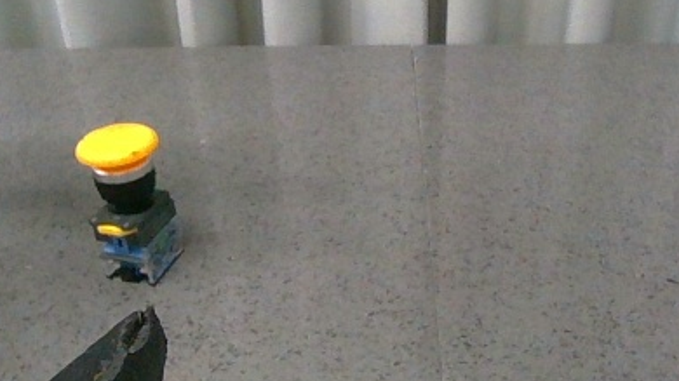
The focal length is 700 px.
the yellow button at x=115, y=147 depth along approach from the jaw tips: 21.3cm.
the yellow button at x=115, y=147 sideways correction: 12.7cm to the left.
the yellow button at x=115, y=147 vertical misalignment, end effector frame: 8.4cm down.
